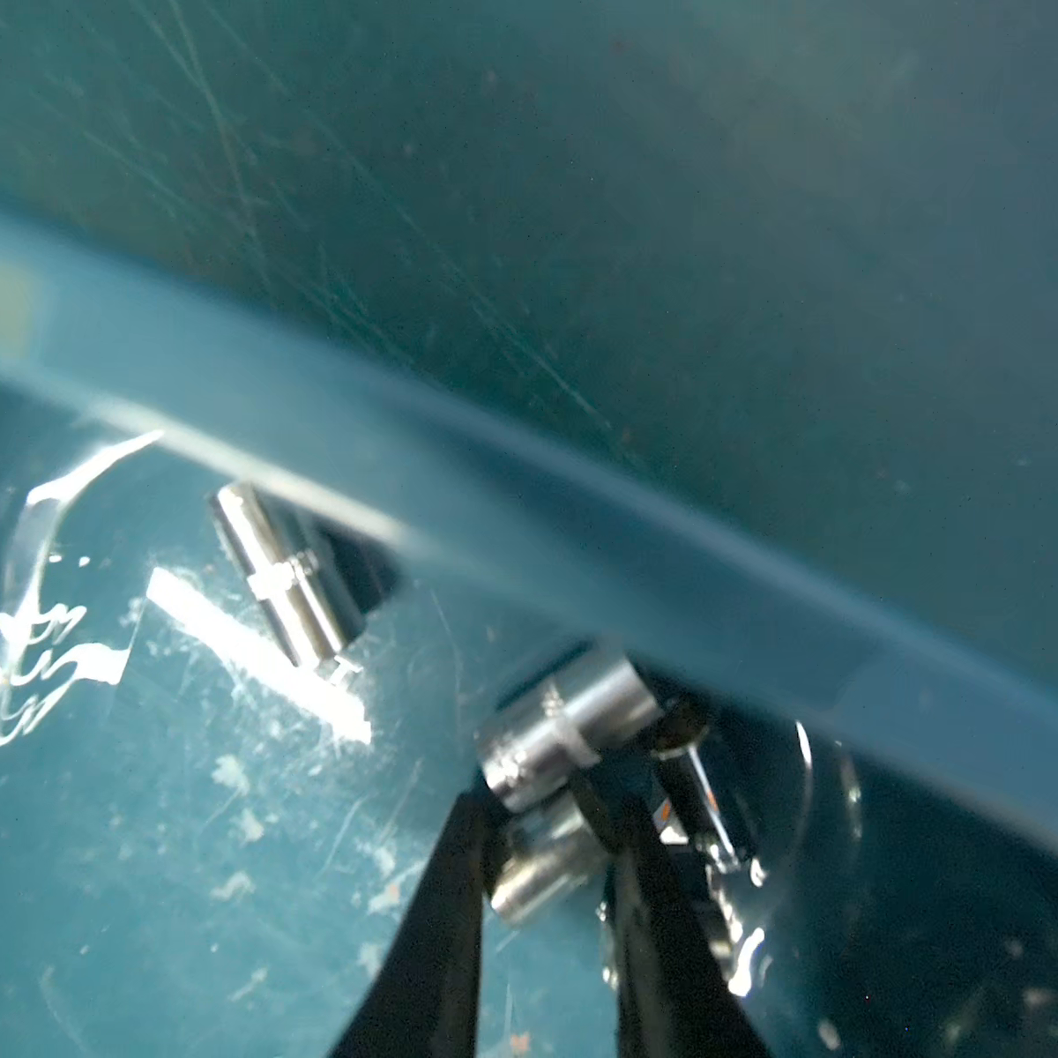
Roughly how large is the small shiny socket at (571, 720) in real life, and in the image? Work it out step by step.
Actual size ~ 2.7 cm
Opposite edges: (485, 781), (637, 674)
Size in the image = sqrt((637 - 485)**2 + (781 - 674)**2) = 186 px
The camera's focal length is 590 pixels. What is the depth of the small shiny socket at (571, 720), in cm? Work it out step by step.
Distance from the camera = focal length * actual size / size in the image = 590 * 2.7 / 186 = 8.6 cm
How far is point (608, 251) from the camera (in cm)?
8.3
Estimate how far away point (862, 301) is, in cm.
8.4
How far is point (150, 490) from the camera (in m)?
0.087
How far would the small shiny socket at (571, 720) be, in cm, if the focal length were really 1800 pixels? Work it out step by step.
Distance from the camera = focal length * actual size / size in the image = 1800 * 2.7 / 186 = 26.1 cm
